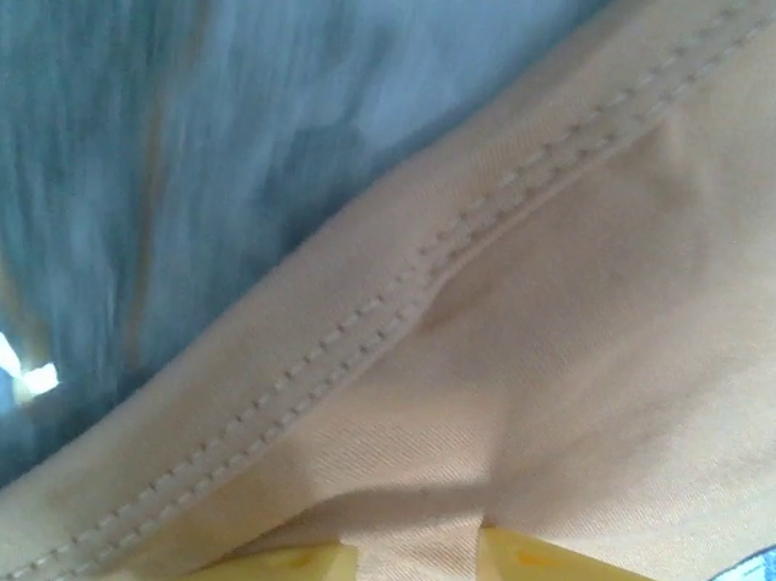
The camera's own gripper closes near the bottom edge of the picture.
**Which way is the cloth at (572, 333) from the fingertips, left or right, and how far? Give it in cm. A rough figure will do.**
2 cm right

